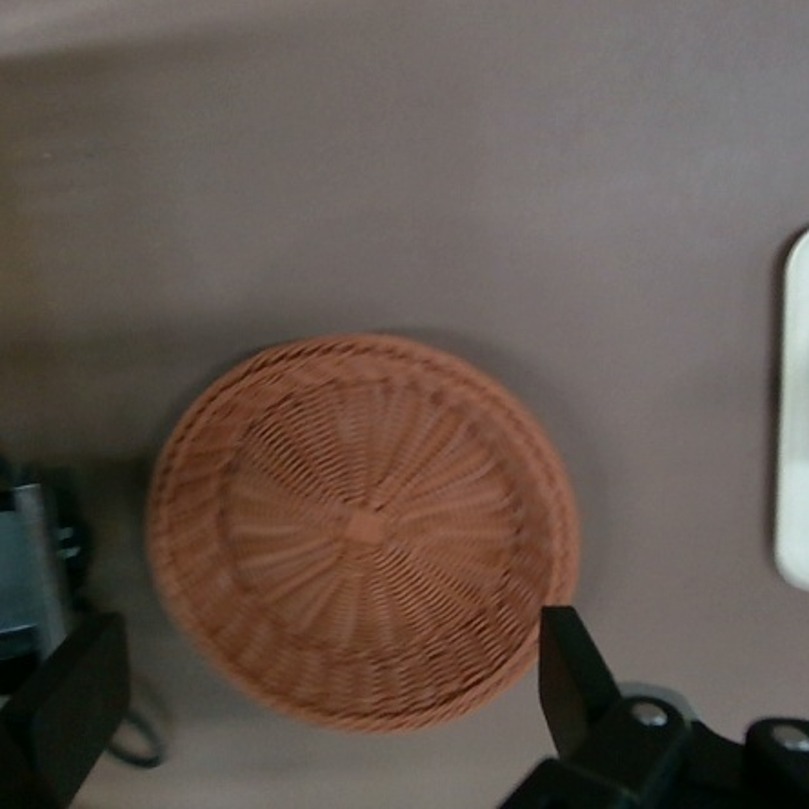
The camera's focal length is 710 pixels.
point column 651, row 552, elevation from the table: 0 centimetres
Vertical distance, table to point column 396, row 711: 4 centimetres
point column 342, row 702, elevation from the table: 4 centimetres
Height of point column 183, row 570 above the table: 5 centimetres
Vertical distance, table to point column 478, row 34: 0 centimetres
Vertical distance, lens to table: 49 centimetres
